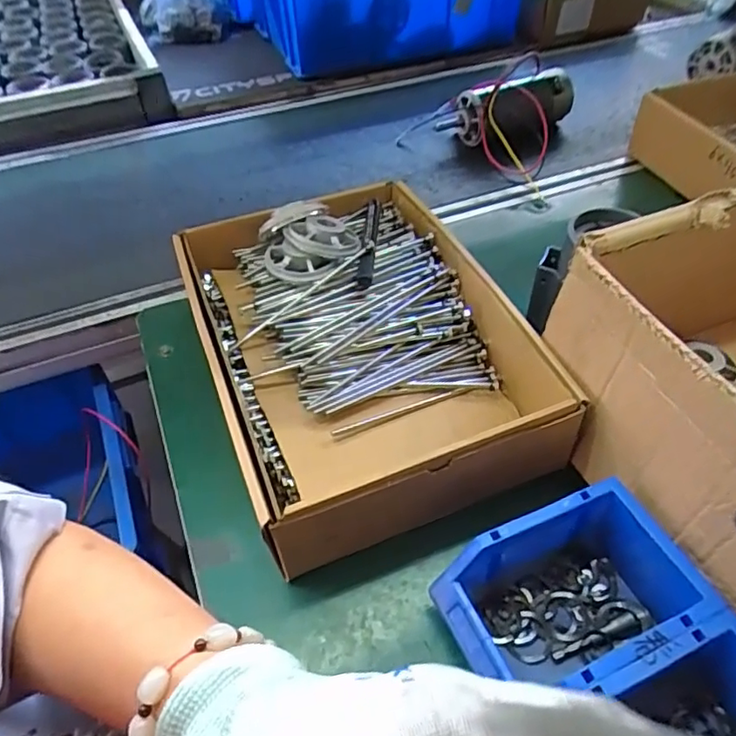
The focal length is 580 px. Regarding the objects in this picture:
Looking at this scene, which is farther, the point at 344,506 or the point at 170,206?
the point at 170,206

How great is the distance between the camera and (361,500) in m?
0.400

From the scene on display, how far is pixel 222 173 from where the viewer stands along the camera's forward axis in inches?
35.89

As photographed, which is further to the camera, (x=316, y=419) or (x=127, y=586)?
(x=316, y=419)

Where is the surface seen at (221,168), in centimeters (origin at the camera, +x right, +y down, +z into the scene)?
(-23.5, -31.9, 92.1)

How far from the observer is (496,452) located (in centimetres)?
43.0

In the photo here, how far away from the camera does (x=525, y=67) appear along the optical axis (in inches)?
36.48

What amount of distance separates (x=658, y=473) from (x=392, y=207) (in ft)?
1.301

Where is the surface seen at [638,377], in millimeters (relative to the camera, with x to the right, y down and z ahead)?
(193, 7, 411)

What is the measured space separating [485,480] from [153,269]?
0.490 metres

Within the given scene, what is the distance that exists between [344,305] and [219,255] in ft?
0.554

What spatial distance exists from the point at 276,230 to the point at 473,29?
0.852m

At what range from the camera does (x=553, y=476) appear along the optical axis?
19.78 inches

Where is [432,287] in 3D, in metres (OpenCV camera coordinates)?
(0.064, -0.081, 0.578)

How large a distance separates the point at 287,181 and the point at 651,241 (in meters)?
0.582

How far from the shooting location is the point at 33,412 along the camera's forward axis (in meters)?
0.720

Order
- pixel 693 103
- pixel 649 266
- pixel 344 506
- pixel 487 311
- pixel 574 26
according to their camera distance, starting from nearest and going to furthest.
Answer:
pixel 344 506 < pixel 649 266 < pixel 487 311 < pixel 693 103 < pixel 574 26

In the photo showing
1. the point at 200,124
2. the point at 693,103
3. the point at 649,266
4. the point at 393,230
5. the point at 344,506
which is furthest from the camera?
the point at 200,124

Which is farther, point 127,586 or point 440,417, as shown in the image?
point 440,417

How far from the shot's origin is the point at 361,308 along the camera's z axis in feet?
1.840

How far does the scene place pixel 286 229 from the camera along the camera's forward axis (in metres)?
0.578

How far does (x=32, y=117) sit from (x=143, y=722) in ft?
3.593

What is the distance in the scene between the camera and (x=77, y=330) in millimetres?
651
